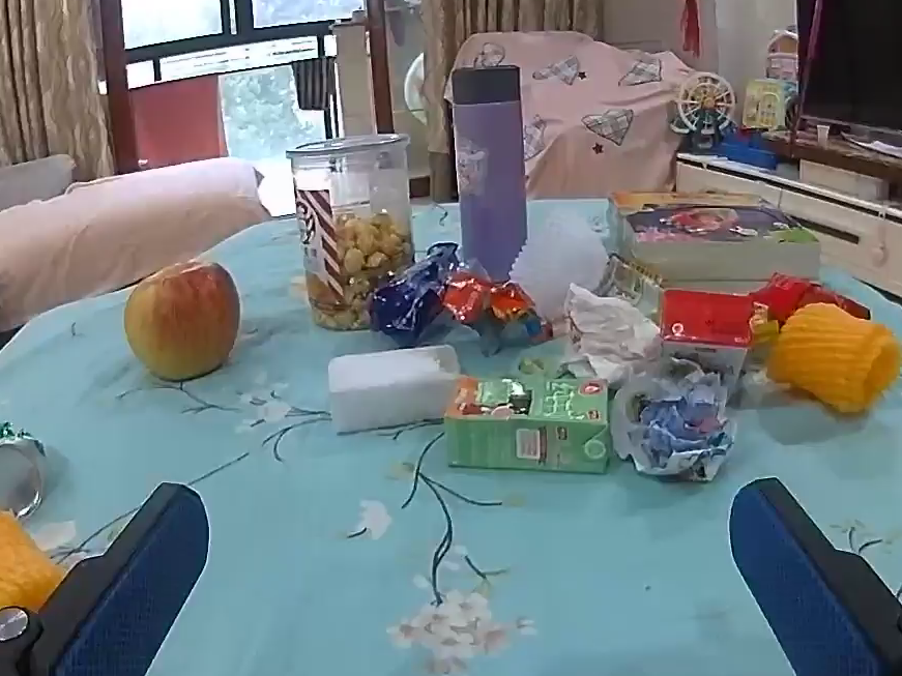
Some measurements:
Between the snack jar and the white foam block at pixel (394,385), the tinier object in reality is the white foam block.
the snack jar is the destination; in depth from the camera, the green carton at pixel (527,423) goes farther
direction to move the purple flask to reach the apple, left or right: left
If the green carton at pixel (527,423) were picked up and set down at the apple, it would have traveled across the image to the left.
